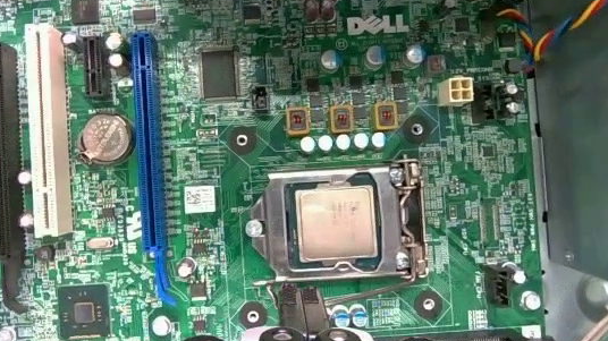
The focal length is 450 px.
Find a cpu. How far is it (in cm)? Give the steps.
Location: (336, 224)
Edge pixels: (298, 225), (376, 220)
Span in pixels = sqrt((376 - 298)**2 + (225 - 220)**2) = 78 px
Real span ~ 3.3 cm
Distance = focal length * real span / span in pixels = 450 * 3.3 / 78 = 19.0 cm
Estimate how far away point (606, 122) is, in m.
0.162
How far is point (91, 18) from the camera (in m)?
0.195
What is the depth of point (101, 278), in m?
0.193
